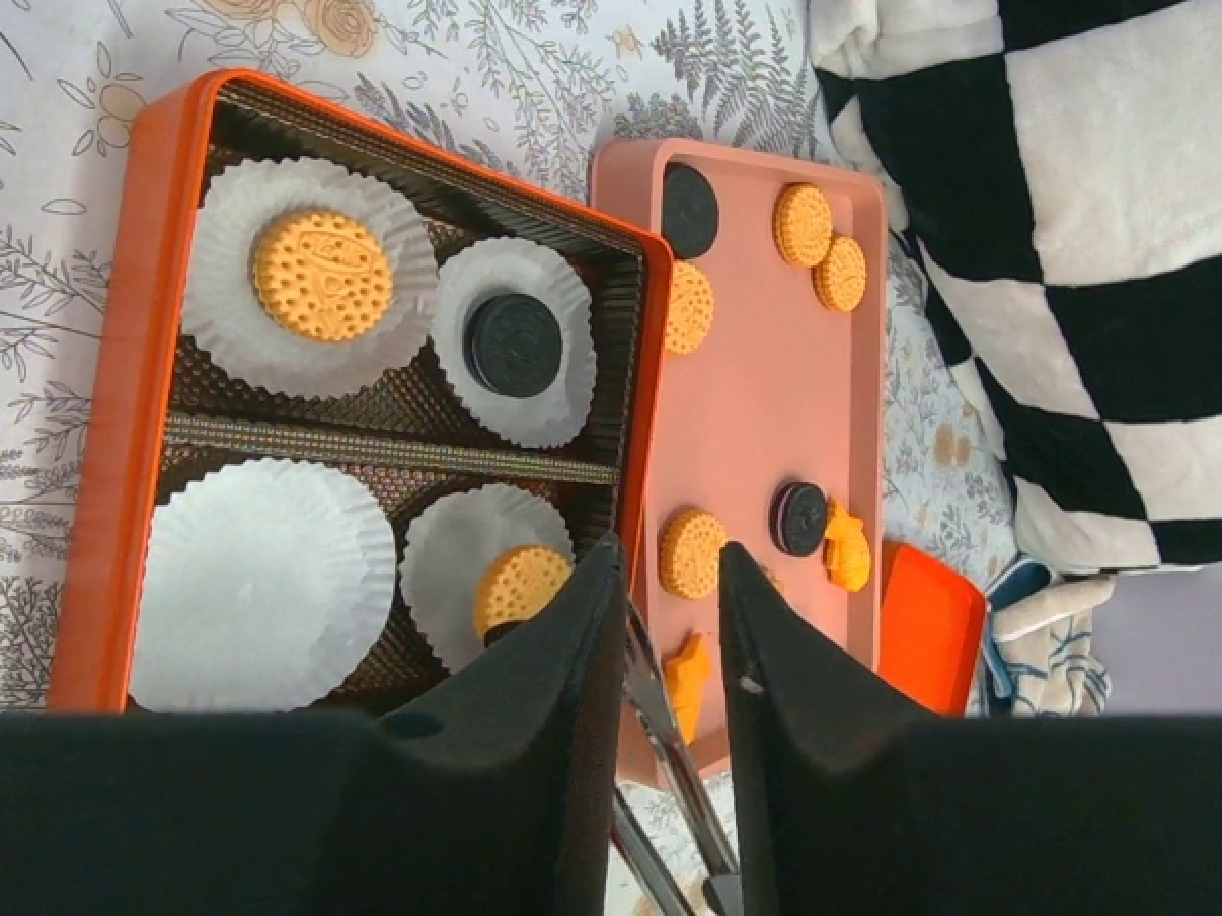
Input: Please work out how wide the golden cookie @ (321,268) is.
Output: ~4.7 centimeters.
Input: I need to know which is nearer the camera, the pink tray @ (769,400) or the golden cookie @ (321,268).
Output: The golden cookie.
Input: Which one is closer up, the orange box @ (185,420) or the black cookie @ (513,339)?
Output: The orange box.
